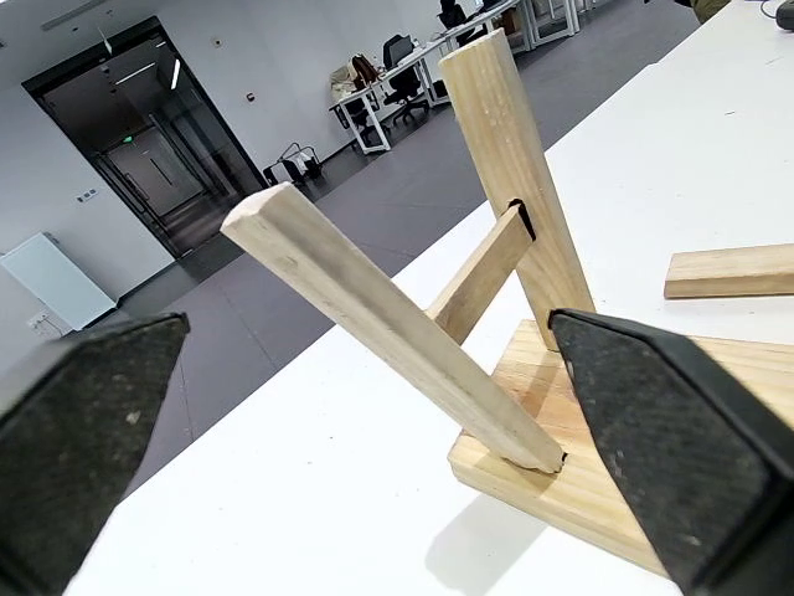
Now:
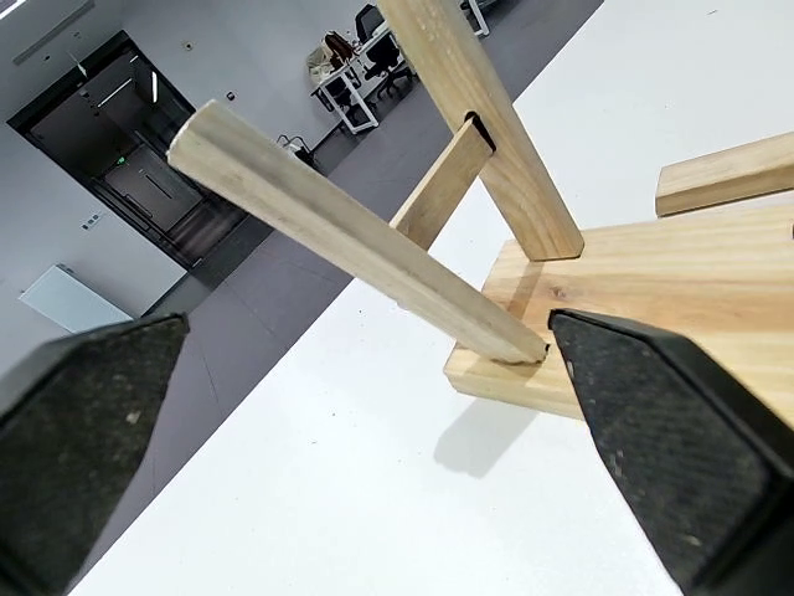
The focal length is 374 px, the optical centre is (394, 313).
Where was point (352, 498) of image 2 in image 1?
[350, 525]
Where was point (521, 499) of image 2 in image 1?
[526, 550]
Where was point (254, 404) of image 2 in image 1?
[249, 412]
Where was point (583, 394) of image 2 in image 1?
on the gripper
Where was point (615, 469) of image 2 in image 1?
on the gripper
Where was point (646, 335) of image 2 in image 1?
on the gripper
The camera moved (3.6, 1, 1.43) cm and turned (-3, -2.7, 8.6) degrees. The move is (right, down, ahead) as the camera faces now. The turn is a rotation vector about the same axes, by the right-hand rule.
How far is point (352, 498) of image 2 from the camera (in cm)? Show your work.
Match in image 1: (350, 525)
Lens distortion: small
Without the rotation = (350, 525) rotated by (3, 2.7, -8.6) degrees = (398, 502)
Shift in x = 398 − 352 = 46 px
Pixels from centre = 398 − 394 = 4 px
Depth = (focal length × move right − pixels from centre × move ahead) / shift = (374 × 3.6 − 4 × 1.43) / 46 = (1346.4 − 5.72) / 46 = 1340.68 / 46 = 29.1 cm
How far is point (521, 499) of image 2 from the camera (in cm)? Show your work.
Match in image 1: (526, 550)
Lens distortion: small
Without the rotation = (526, 550) rotated by (3, 2.7, -8.6) degrees = (574, 505)
Shift in x = 574 − 521 = 53 px
Pixels from centre = 574 − 394 = 180 px
Depth = (focal length × move right − pixels from centre × move ahead) / shift = (374 × 3.6 − 180 × 1.43) / 53 = (1346.4 − 257.4) / 53 = 1089 / 53 = 20.5 cm
